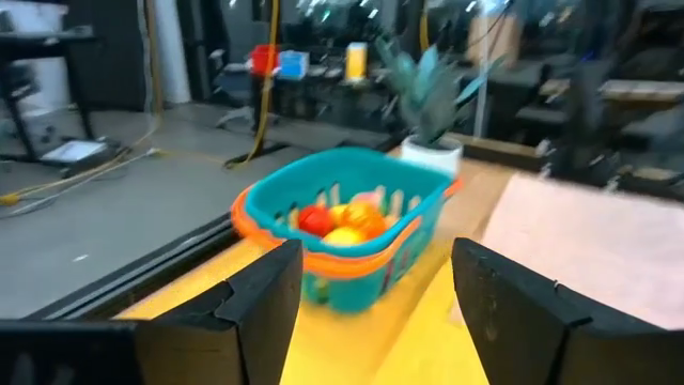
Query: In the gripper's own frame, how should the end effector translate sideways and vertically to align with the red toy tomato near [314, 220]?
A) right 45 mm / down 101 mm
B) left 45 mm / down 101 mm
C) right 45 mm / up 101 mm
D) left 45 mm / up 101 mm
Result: B
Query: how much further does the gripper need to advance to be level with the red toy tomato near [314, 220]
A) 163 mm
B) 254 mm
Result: B
